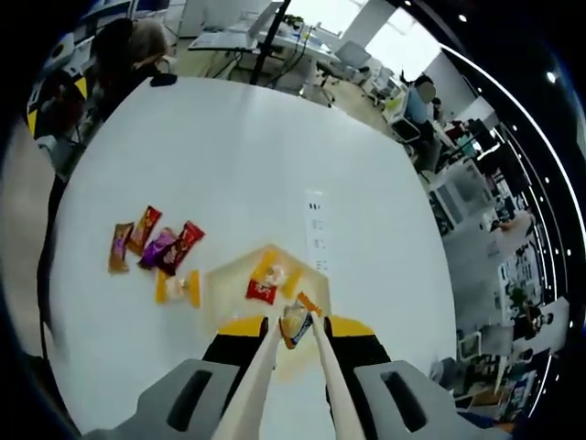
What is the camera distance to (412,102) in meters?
1.559

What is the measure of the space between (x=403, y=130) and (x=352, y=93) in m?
2.043

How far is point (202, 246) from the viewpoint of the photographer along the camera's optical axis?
28.8cm

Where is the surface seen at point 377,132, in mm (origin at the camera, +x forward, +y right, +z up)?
(762, 374, 430)

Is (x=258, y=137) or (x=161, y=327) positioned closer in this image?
(x=161, y=327)

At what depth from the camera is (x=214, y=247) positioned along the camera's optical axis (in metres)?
0.296

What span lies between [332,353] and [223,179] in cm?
35.8

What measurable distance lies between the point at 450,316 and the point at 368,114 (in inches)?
133.11

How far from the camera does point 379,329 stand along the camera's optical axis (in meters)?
0.354

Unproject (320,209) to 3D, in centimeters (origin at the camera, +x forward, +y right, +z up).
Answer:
(41.8, 5.2, 3.6)

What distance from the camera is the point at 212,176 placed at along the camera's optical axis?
345 millimetres

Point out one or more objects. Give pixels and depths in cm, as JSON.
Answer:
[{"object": "orange packet", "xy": [265, 280], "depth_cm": 29.4}, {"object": "yellow-wrapped snack", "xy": [178, 287], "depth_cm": 23.1}]

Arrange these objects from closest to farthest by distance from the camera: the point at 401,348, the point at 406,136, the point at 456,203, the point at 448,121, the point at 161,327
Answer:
the point at 161,327 < the point at 401,348 < the point at 456,203 < the point at 406,136 < the point at 448,121

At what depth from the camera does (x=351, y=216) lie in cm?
44.9

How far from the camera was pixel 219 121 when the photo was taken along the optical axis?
1.353 ft

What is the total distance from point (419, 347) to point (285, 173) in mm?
584

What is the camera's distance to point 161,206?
28.0 cm

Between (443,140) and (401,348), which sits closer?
(401,348)
